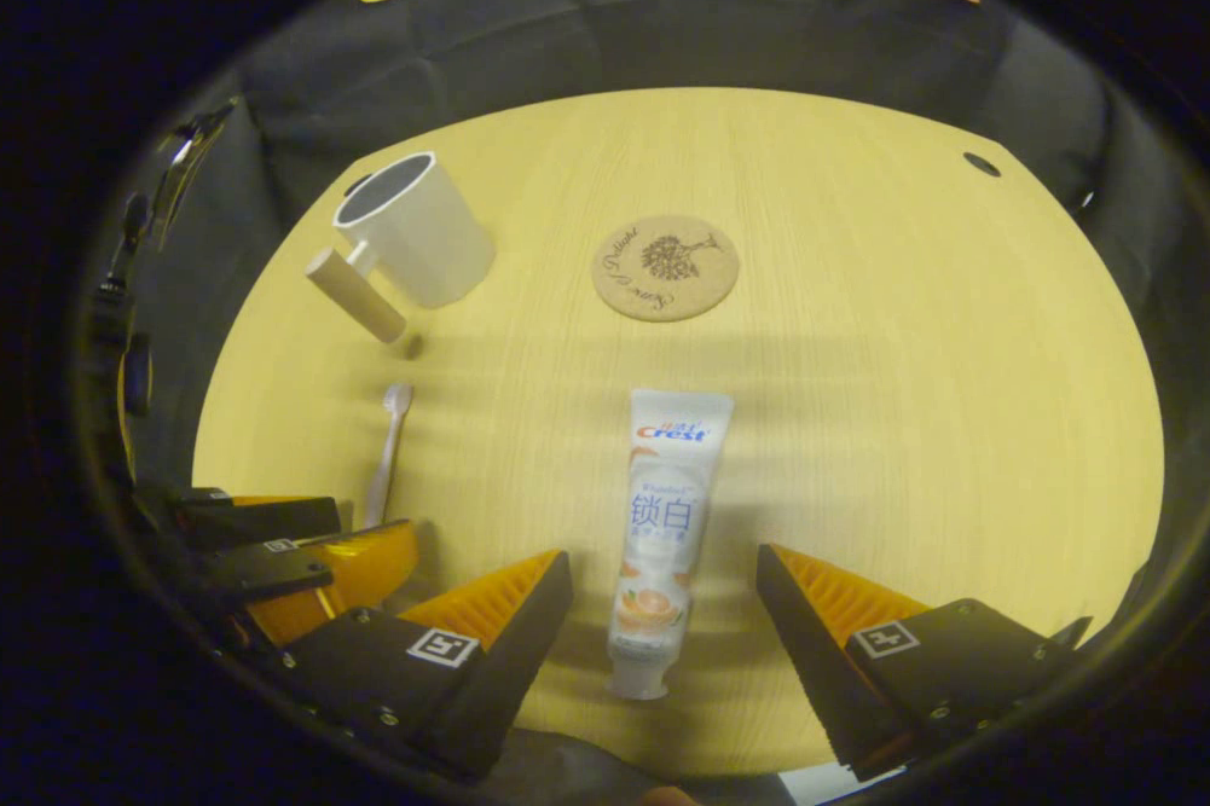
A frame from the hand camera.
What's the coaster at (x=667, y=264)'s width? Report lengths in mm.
89
